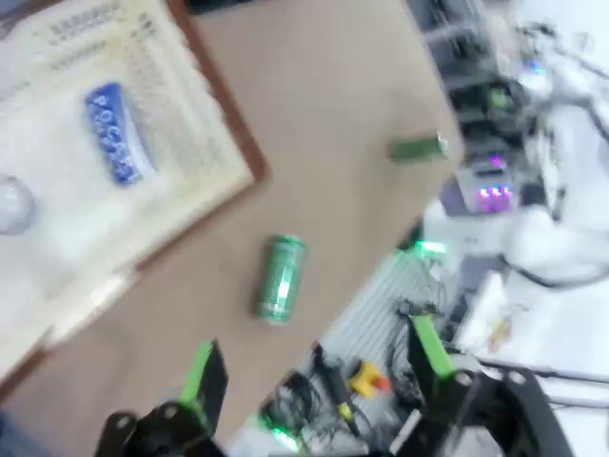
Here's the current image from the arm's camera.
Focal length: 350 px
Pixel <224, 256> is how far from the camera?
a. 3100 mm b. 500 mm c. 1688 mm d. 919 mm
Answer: b.
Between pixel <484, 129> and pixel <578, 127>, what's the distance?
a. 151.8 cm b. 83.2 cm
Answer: b.
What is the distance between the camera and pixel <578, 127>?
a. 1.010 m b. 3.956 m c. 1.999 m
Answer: c.
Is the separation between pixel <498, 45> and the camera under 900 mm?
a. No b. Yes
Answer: a.
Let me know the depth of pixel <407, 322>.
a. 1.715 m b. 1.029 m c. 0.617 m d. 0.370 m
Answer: b.
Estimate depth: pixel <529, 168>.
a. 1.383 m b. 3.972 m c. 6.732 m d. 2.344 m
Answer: d.
